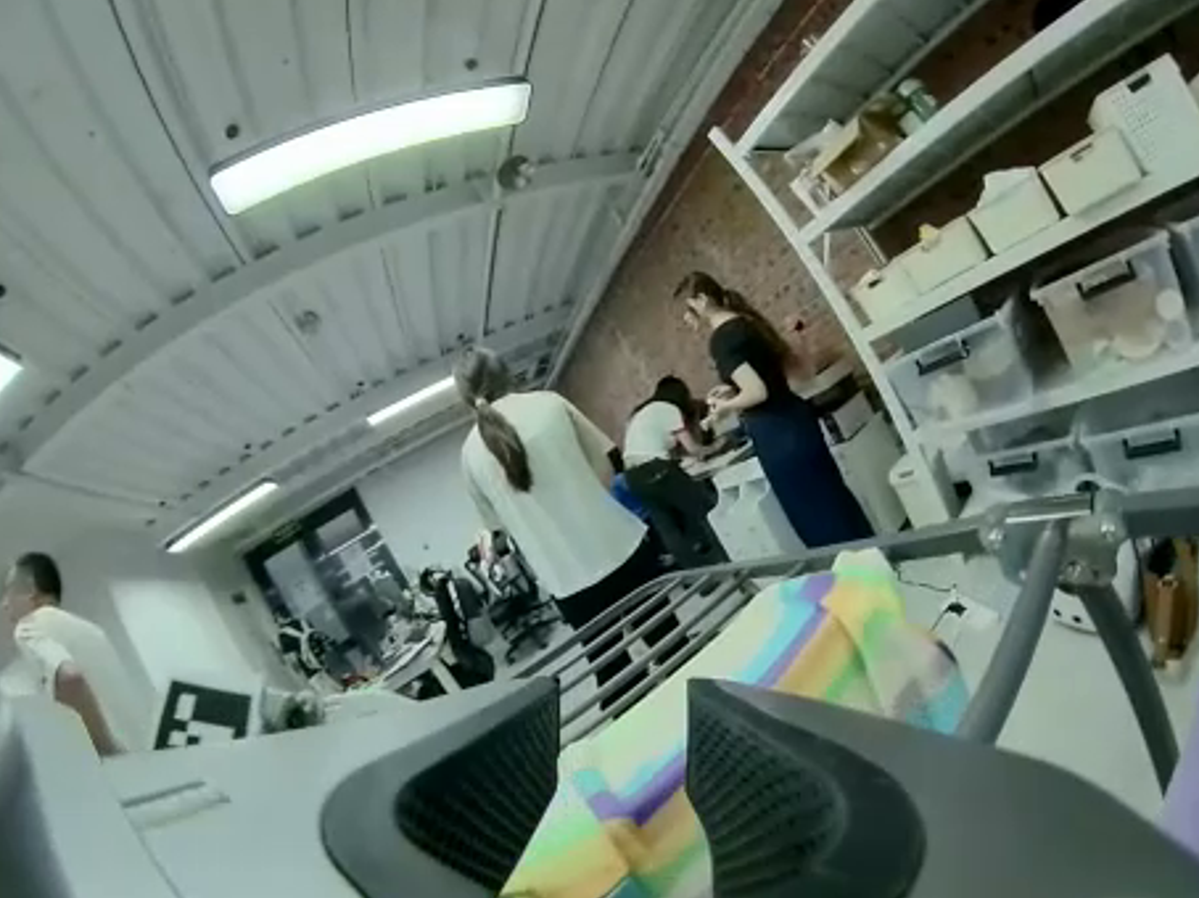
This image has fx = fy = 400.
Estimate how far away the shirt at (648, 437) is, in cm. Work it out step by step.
Physical size ≈ 42.2 cm
Opposite edges: (636, 463), (667, 402)
Size in pixels = √((667 - 636)² + (463 - 402)²) = 68 px
Distance from the camera = focal length · physical size / size in pixels = 400 · 42.2 / 68 = 248.2 cm
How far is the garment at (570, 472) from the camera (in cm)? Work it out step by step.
Physical size ≈ 42.9 cm
Opposite edges: (506, 529), (607, 440)
Size in pixels = √((607 - 506)² + (529 - 440)²) = 135 px
Distance from the camera = focal length · physical size / size in pixels = 400 · 42.9 / 135 = 127.1 cm
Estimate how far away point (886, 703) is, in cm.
22.3
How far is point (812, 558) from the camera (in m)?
0.376
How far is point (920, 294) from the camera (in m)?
1.025
